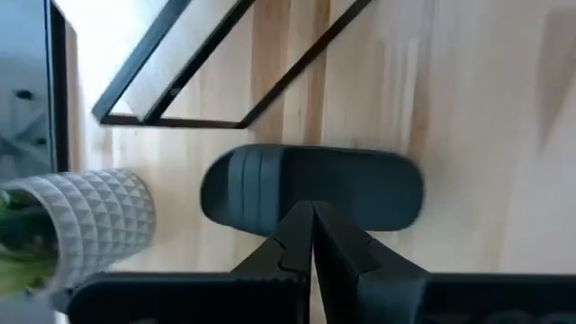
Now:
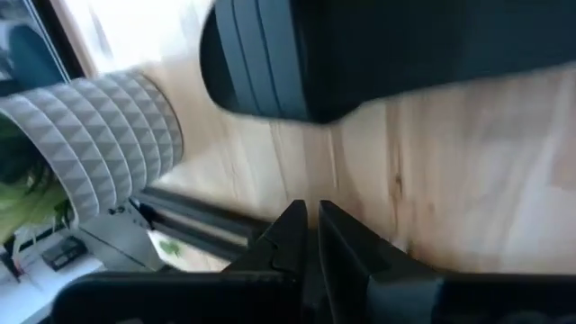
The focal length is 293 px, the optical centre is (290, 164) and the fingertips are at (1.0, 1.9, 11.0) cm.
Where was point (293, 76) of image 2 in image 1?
[272, 207]
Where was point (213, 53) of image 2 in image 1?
[216, 179]
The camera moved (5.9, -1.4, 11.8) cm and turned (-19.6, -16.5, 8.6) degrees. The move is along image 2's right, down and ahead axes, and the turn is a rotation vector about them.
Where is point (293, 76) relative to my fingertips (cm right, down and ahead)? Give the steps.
In image 1: (272, 207)
Lens distortion: small
With the camera's turn undone = (272, 207) rotated by (19.6, 16.5, -8.6) degrees = (357, 101)
Shift in x = 357 − 293 = 64 px
Pixels from centre = 357 − 290 = 67 px
Depth = (focal length × move right − pixels from centre × move ahead) / shift = (293 × 5.9 − 67 × 11.8) / 64 = (1728.7 − 790.6) / 64 = 938.1 / 64 = 14.7 cm
Right of the camera = (x − centre x) × depth / focal length = (293 − 290) × 14.7 / 293 = 0.2 cm
Down from the camera = (y − centre y) × depth / focal length = (76 − 164) × 14.7 / 293 = -4.4 cm
Offset = (right, down, depth) − fingertips = (0.2, -4.4, 14.7) − (1.0, 1.9, 11.0) = (-0.8, -6.3, 3.7) cm
Would the fingertips close on that exact spot? no
